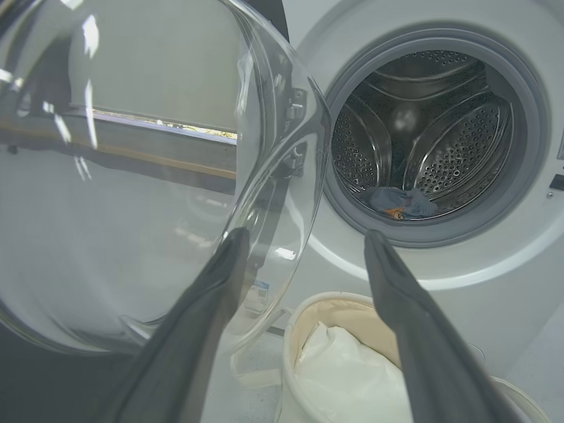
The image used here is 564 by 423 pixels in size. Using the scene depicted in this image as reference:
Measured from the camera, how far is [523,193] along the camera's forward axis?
16.06 inches

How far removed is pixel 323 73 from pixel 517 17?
261 millimetres

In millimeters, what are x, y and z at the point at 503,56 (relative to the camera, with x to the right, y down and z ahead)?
(291, -205, 343)

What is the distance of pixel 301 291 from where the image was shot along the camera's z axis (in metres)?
0.624

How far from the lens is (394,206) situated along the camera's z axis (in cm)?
58.3

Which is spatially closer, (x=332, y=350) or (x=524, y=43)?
(x=524, y=43)

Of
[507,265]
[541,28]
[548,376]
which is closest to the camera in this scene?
[541,28]

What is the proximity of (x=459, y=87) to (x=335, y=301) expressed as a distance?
594 mm

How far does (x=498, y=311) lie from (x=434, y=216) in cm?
20.5

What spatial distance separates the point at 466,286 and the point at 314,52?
0.468 meters

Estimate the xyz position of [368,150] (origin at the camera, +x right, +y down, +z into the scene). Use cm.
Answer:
(24.7, -17.5, 81.3)

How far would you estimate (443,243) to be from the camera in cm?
49.2

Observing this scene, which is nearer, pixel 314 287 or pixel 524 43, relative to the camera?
pixel 524 43

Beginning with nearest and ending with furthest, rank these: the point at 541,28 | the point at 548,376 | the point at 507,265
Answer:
the point at 541,28
the point at 507,265
the point at 548,376

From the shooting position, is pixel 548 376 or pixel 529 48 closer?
pixel 529 48

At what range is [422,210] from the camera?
56.9cm

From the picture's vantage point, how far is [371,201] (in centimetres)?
60.3

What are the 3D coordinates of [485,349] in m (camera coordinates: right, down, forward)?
(0.401, 0.276, 0.537)

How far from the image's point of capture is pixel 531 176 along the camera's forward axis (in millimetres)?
392

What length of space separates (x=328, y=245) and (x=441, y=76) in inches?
19.83

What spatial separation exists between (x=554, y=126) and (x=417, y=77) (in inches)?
15.47

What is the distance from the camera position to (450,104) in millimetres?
689

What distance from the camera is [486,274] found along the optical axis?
47.5cm
